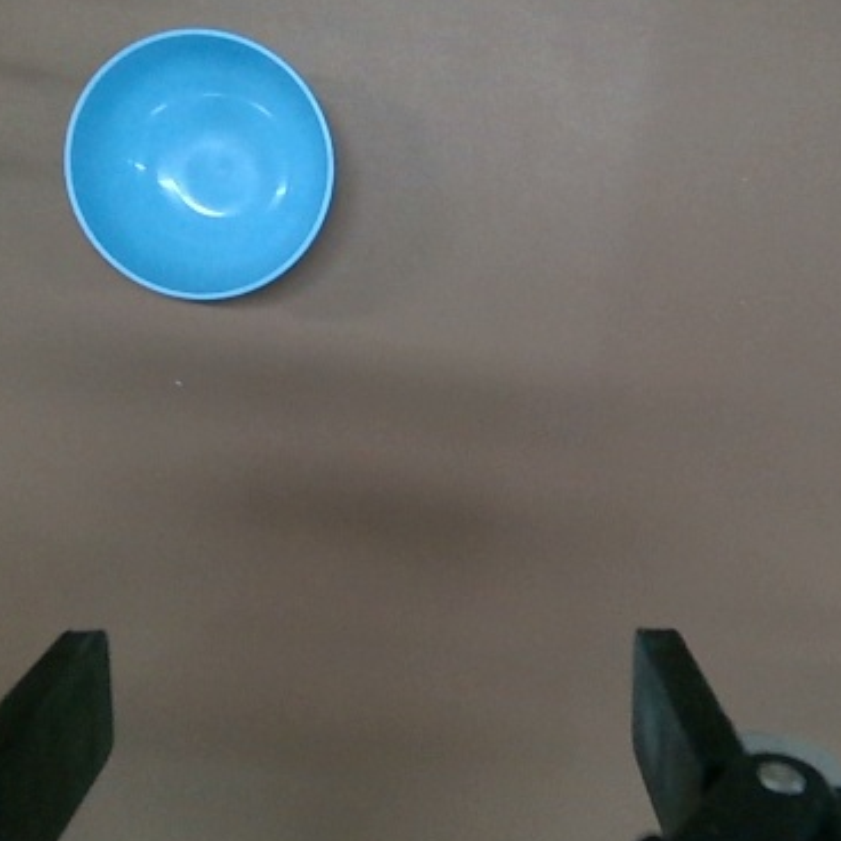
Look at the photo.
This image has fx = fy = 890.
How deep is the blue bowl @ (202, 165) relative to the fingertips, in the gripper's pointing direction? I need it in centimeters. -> 32.7
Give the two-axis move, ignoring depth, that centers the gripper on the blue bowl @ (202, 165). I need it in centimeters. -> left by 11.4, up by 11.5
